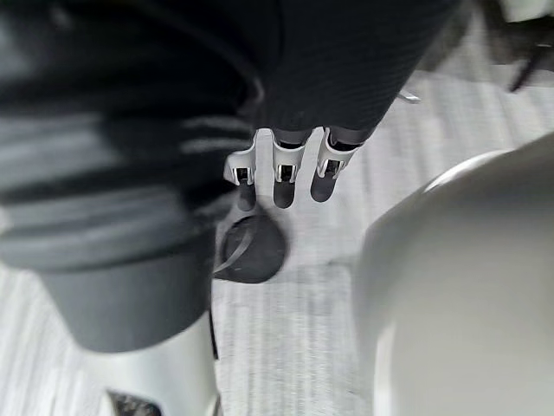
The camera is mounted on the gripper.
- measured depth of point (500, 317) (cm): 12.6
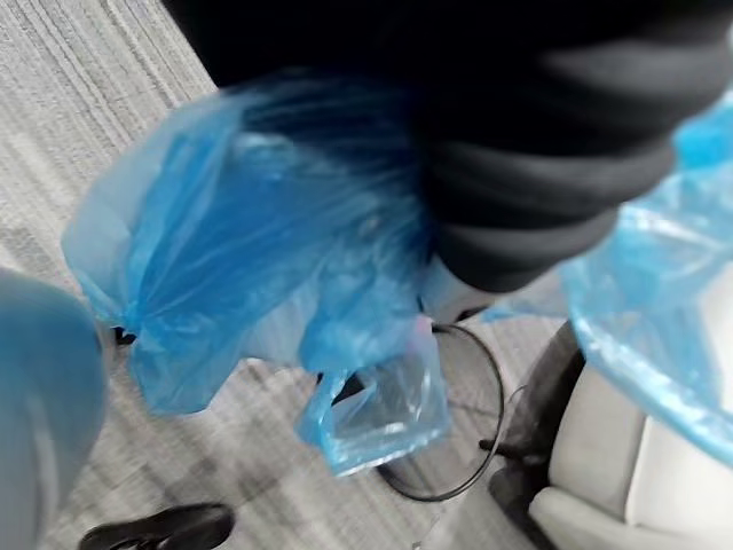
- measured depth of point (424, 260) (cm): 9.8
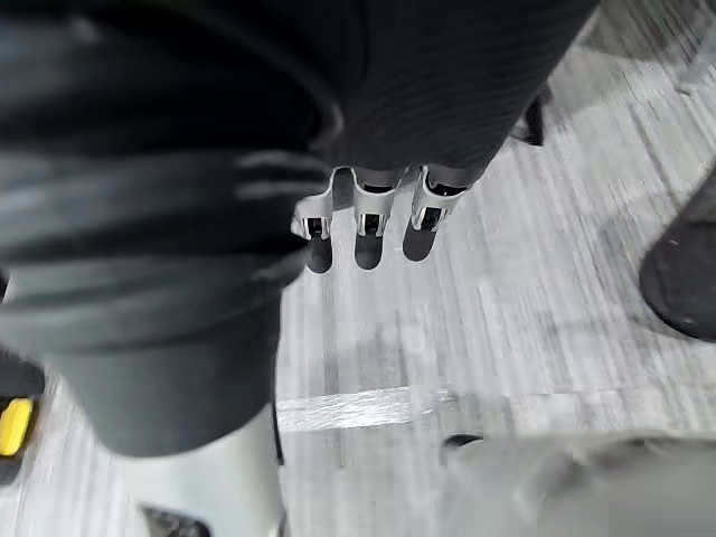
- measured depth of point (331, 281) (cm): 68.3
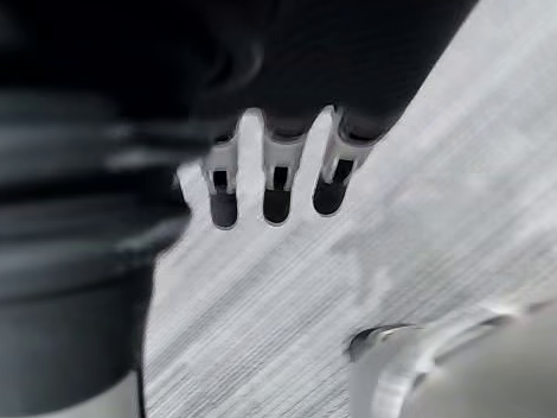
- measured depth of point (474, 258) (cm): 48.4
